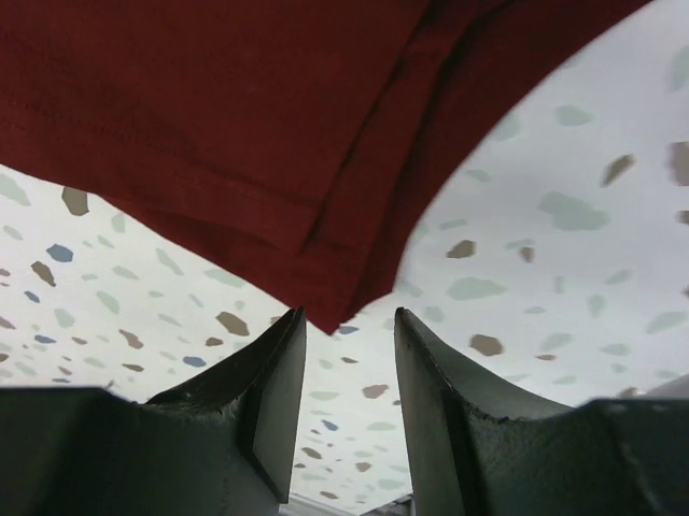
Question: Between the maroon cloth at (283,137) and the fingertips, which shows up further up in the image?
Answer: The maroon cloth at (283,137).

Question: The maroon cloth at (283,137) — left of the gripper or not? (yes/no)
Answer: yes

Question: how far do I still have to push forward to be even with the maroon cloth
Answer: Roughly 4.3 centimetres.

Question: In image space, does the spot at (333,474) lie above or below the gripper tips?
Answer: Below.

